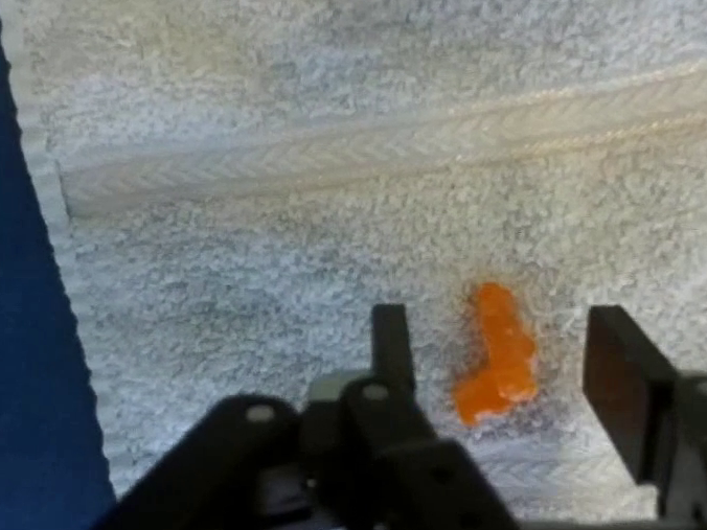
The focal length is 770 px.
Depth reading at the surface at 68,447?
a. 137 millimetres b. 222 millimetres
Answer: b
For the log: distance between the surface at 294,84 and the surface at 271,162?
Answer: 21 millimetres
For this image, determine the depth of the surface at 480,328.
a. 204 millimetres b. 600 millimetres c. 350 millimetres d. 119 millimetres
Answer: a
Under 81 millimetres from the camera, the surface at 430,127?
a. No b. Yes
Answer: a
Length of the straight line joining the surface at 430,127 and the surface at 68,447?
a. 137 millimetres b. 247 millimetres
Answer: a
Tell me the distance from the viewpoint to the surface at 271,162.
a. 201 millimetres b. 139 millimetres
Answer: a
